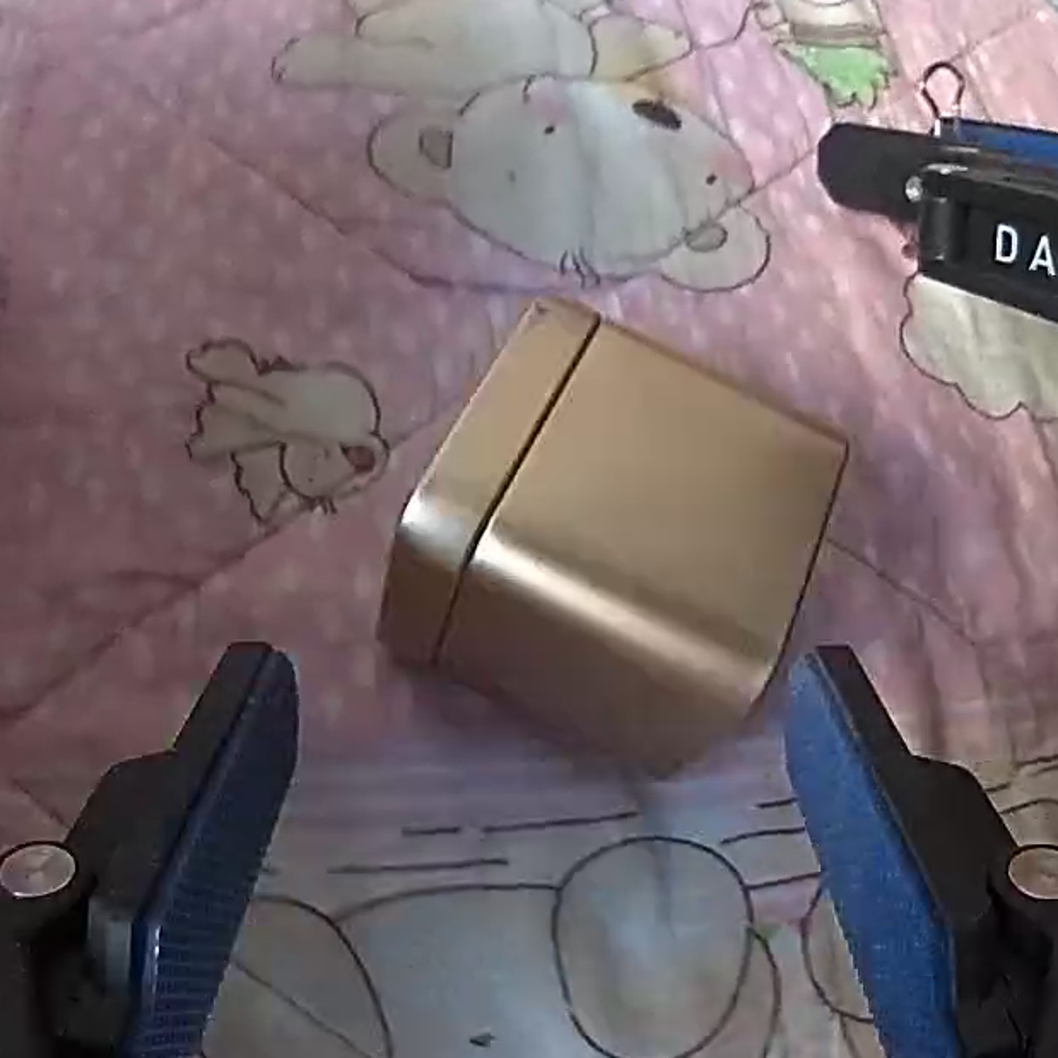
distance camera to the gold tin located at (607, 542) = 13 centimetres
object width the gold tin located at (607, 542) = 5 centimetres
